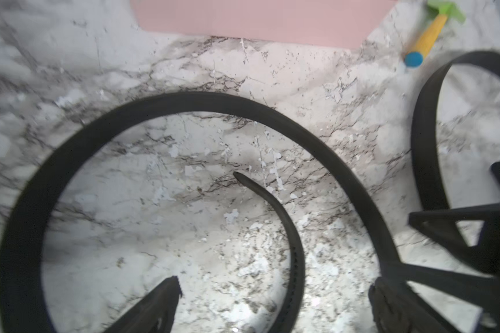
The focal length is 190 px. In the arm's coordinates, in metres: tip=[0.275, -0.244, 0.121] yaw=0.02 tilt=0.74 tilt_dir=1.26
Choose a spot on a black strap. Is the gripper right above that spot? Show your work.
Black strap: at (113, 124)
Where the gripper would land: (239, 253)
Offset right in the picture ~ -0.122 m
Offset up in the picture ~ 0.112 m
Picture right, in the arm's axes = (cos(yaw), sin(yaw)) = (cos(0.02), sin(0.02)) = (1.000, 0.020)
Picture up, in the arm's axes = (-sin(yaw), cos(yaw)) = (-0.020, 1.000)
Move = offset right * picture right + offset up * picture up = -0.122 * (1.000, 0.020) + 0.112 * (-0.020, 1.000) = (-0.124, 0.110) m
Goal = tip + move = (0.275, -0.244) + (-0.124, 0.110) = (0.151, -0.134) m
Distance to move = sqrt((-0.124)**2 + 0.110**2) = 0.166 m
Lined up (within 0.02 m)? 0.166 >= 0.02, so no
